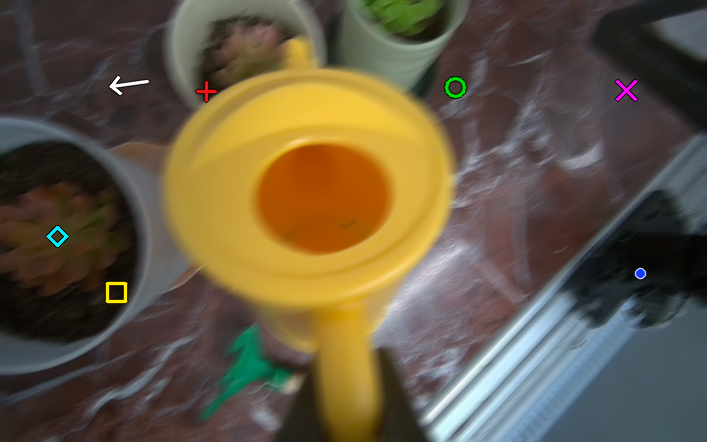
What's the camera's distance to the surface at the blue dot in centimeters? around 30.7 cm
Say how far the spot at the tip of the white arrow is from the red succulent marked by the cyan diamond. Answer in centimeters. around 18.2 cm
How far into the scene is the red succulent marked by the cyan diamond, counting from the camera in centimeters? around 14.7 cm
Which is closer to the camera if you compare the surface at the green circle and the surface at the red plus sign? the surface at the red plus sign
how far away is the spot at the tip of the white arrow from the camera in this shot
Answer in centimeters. around 24.8 cm
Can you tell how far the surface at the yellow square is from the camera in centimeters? around 16.5 cm
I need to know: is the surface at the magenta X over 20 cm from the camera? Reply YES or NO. YES
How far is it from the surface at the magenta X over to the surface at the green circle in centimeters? around 26.3 cm
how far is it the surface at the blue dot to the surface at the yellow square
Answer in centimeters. around 53.5 cm
